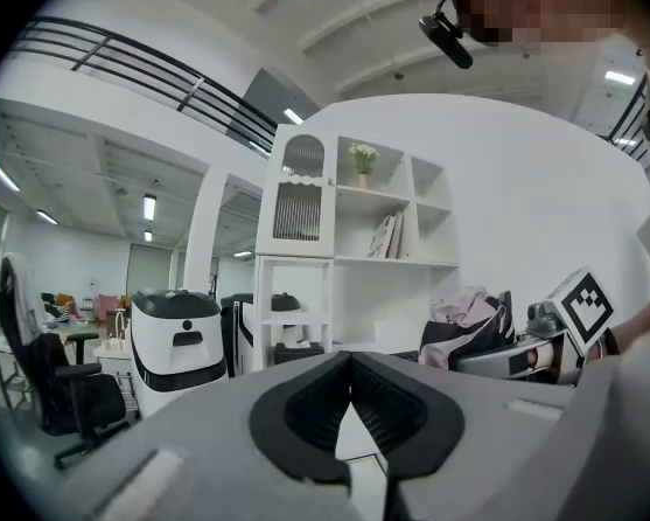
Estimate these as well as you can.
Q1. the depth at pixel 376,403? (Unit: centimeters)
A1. Estimated at 7.1cm.

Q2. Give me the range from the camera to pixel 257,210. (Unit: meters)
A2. Maybe 3.324m.

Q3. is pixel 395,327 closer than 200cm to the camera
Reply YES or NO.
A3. YES

